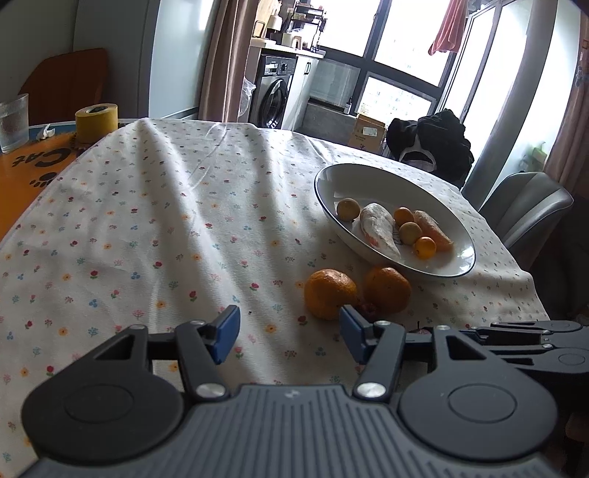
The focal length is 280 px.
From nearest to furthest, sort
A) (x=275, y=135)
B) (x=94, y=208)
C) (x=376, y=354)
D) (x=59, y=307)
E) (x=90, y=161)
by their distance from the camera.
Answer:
(x=376, y=354) → (x=59, y=307) → (x=94, y=208) → (x=90, y=161) → (x=275, y=135)

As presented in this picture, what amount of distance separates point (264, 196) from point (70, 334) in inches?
9.48

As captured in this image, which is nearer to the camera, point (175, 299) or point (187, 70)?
point (175, 299)

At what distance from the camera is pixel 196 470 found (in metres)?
0.03

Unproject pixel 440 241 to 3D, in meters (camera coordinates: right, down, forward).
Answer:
(0.180, -0.004, 0.295)

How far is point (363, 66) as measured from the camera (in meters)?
2.26

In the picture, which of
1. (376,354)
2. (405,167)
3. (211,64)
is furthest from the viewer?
(211,64)

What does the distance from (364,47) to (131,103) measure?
2427mm

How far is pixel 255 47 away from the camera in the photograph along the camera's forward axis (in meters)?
1.25

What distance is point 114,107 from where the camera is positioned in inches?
13.98

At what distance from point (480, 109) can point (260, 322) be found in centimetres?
194.1

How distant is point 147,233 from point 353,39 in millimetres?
2946

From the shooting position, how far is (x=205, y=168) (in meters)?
0.34

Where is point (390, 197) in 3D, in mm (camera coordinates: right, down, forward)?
(139, -66, 360)

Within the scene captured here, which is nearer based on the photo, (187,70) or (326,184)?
(326,184)

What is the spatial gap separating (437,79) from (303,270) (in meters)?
2.87

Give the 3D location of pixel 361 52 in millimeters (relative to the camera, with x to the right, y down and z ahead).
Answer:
(723, -1952, 2201)

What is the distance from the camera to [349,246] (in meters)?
0.26

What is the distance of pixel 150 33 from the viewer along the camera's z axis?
1.965ft

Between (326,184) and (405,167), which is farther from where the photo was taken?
(405,167)

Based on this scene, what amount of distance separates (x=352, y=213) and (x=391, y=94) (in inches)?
108.49

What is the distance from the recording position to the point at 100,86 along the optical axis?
657mm

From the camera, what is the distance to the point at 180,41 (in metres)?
0.74
